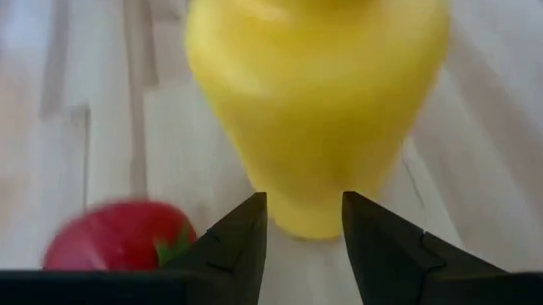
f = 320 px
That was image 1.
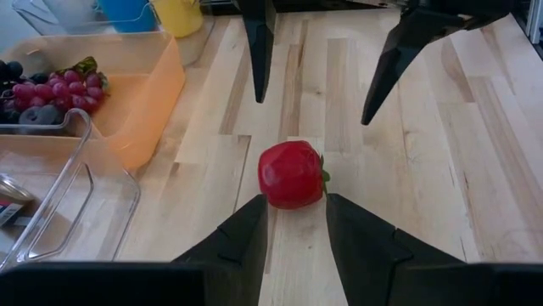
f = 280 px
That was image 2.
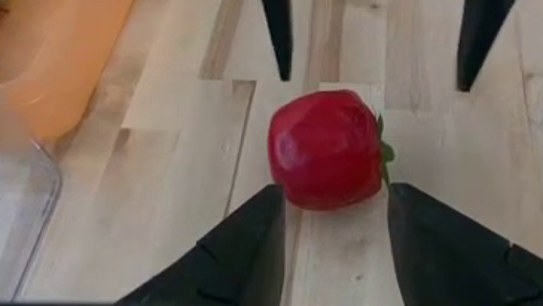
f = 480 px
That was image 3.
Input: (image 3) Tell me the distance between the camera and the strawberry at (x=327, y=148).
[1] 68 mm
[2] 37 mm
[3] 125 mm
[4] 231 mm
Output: [4]
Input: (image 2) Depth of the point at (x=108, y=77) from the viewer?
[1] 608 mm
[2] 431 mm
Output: [2]
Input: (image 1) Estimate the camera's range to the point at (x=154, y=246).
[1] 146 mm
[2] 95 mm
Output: [1]
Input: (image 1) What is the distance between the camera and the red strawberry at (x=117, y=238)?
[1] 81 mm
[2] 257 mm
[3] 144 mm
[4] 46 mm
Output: [3]
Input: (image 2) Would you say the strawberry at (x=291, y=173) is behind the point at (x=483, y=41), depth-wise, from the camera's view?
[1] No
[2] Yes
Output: [1]
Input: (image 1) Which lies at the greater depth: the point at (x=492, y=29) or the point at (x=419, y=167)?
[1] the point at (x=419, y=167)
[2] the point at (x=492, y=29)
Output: [2]
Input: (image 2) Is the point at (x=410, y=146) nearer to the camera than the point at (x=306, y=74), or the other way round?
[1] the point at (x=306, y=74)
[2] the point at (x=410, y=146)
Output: [2]
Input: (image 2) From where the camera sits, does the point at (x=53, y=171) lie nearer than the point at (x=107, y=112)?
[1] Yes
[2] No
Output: [1]
